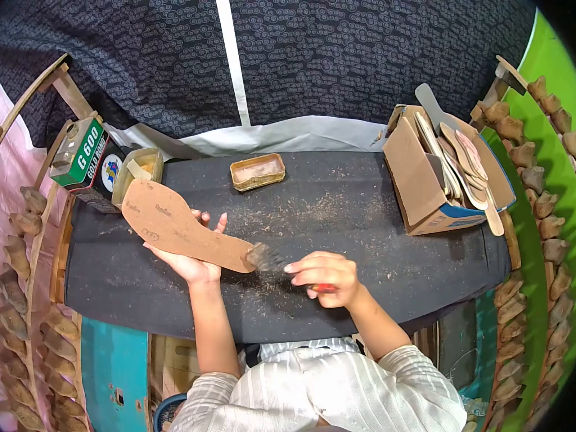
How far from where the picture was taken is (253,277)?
0.459 m

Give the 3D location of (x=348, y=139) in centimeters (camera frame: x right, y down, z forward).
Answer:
(24.3, -29.8, 81.8)

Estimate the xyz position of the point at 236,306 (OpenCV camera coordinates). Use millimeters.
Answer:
(-105, 190, 427)

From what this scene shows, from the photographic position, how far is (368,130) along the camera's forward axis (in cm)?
75.8

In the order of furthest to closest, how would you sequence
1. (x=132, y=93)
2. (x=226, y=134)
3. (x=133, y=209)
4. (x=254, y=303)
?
(x=226, y=134) → (x=132, y=93) → (x=254, y=303) → (x=133, y=209)

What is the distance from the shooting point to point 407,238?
501 millimetres

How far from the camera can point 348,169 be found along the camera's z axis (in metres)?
0.576

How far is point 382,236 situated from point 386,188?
157 millimetres

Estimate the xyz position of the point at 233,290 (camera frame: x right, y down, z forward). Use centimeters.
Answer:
(-11.4, 15.9, 44.5)

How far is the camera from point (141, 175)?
53.9 cm

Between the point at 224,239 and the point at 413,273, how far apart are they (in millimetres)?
441

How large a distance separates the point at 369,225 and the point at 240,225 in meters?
0.320

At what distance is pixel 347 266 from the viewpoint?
27.2cm

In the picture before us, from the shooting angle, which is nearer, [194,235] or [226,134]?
[194,235]

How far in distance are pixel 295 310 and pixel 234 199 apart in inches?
12.01

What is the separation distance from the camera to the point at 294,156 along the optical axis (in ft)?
1.921

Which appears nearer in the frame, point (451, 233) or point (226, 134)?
point (451, 233)

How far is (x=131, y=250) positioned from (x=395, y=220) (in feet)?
2.287

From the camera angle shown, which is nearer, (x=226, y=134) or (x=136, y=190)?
(x=136, y=190)

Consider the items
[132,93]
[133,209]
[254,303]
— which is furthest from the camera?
[132,93]

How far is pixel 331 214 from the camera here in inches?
21.80

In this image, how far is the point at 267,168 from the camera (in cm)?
55.6

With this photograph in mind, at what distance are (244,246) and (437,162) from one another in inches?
15.24
